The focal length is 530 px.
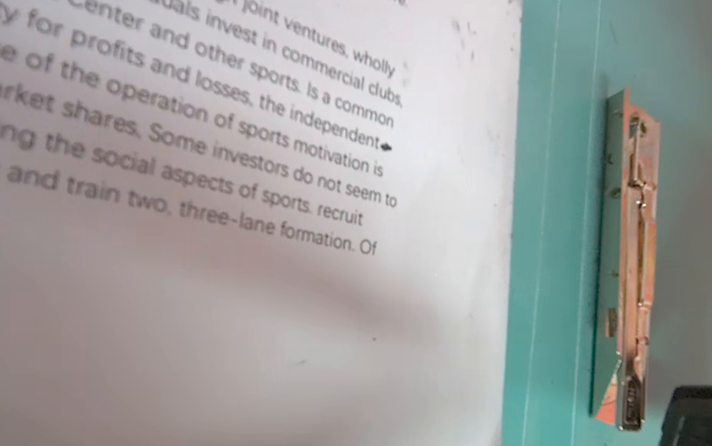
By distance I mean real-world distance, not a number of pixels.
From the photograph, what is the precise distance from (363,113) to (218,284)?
0.046m

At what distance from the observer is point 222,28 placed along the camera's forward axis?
0.339ft

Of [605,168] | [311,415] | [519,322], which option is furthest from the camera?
[605,168]

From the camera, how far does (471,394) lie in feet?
0.416

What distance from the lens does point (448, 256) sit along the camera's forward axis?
126mm

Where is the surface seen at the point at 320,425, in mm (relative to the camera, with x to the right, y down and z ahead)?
(-7, 39, 106)

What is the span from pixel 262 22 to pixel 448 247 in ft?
0.201

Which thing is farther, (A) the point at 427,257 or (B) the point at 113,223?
(A) the point at 427,257

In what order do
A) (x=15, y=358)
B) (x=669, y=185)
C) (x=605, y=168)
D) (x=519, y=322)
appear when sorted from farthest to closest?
(x=669, y=185) > (x=605, y=168) > (x=519, y=322) > (x=15, y=358)

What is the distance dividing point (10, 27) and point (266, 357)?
0.063 metres

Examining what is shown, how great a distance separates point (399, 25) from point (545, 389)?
0.319 ft

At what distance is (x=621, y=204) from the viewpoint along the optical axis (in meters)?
0.153

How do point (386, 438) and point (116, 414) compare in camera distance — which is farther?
point (386, 438)

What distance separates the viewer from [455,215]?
12.8 cm

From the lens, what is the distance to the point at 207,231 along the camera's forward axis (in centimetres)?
9.9

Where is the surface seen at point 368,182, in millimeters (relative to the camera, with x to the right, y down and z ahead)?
(4, -8, 116)

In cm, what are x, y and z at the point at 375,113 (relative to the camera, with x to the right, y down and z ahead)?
(0.5, -2.2, 11.9)

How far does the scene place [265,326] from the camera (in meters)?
0.102

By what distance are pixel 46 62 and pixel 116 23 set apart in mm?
12

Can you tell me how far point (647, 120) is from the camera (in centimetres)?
16.3

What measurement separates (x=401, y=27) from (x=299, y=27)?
26 mm

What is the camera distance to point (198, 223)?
9.8 cm

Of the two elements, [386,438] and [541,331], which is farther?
[541,331]
